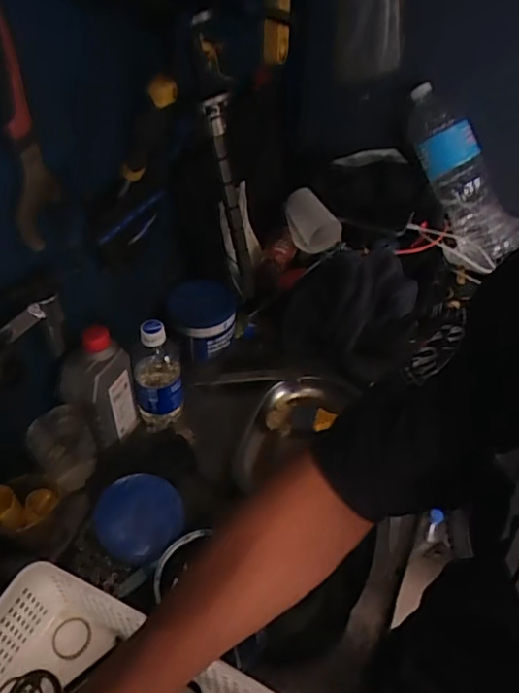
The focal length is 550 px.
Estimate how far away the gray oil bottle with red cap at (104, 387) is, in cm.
67.6
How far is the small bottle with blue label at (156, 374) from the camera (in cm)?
70.6
